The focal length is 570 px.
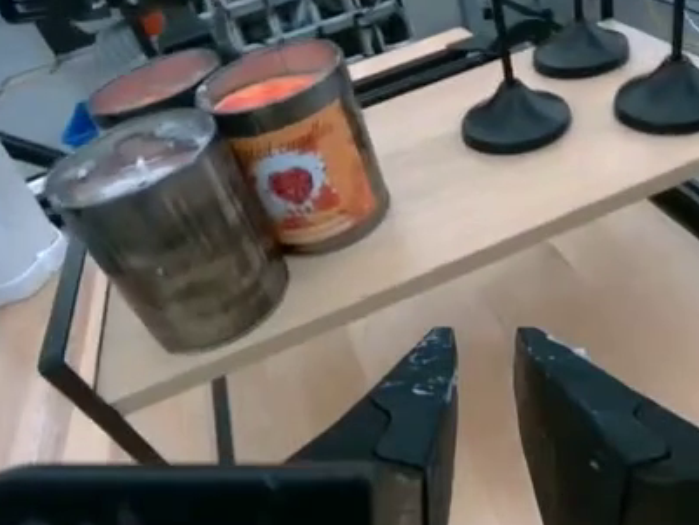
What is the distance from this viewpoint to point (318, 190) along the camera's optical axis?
0.285 m

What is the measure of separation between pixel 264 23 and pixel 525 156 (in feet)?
6.879

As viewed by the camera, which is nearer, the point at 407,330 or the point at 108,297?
the point at 108,297

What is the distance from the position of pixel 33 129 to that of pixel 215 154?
12.218 feet

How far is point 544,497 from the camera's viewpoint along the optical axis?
84mm

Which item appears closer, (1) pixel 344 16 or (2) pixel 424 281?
(2) pixel 424 281

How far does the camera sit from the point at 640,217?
1.509 feet

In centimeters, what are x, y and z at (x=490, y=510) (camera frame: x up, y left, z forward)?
(-14.5, -8.3, 32.5)

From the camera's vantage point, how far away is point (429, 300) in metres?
0.467

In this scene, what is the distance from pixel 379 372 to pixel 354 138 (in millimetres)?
204

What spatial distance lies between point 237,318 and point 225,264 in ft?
0.095

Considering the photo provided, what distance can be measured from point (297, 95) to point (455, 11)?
335.5 centimetres

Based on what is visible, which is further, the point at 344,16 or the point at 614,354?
the point at 344,16

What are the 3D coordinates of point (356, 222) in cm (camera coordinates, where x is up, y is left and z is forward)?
(2.1, -0.5, 30.3)

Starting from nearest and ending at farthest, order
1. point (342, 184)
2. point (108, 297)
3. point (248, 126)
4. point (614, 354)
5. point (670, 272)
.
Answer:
point (248, 126) < point (342, 184) < point (108, 297) < point (614, 354) < point (670, 272)

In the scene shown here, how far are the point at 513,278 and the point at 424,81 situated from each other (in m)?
0.390

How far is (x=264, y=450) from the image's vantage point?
0.410 m

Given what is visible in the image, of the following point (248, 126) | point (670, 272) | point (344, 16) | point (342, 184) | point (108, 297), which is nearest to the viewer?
point (248, 126)

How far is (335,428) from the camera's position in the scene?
68 mm

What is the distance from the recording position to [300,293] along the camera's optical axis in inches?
11.41

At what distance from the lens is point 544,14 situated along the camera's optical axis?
292.2 cm

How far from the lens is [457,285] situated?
47.1 cm

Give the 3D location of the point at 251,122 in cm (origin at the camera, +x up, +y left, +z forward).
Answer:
(6.3, 4.3, 26.1)
